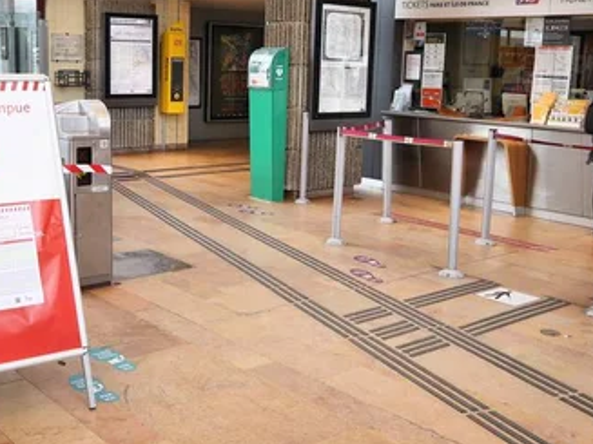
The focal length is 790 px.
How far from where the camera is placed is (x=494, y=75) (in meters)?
9.00

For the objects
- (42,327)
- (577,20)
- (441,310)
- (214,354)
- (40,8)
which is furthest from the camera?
(40,8)

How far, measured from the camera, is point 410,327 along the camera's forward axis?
478 centimetres

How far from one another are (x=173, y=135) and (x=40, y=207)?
9.63 meters

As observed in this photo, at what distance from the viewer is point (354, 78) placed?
8866 millimetres

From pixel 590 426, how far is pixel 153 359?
2104 mm

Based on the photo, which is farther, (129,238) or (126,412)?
(129,238)

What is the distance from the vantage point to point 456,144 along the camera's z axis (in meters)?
5.65

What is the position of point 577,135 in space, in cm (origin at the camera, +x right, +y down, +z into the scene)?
(274, -85, 792)

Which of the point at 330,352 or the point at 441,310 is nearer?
the point at 330,352

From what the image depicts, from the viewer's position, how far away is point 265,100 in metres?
8.41

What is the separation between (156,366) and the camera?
3990 mm

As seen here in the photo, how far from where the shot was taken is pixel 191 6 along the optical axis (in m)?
13.6

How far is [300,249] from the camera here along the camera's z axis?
6557 millimetres

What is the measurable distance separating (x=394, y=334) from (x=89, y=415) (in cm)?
193

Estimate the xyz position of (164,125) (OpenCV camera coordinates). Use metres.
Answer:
(-2.18, -1.58, 12.82)

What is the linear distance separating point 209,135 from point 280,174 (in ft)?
20.9

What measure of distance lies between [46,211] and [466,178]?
6.24 meters

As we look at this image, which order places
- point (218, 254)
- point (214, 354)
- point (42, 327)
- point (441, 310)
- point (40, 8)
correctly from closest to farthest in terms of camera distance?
point (42, 327) → point (214, 354) → point (441, 310) → point (218, 254) → point (40, 8)

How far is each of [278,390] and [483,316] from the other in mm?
1817

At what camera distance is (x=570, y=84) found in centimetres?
820

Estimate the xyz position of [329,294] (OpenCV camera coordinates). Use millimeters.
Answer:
(216, 489, 5361)

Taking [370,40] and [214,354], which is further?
[370,40]
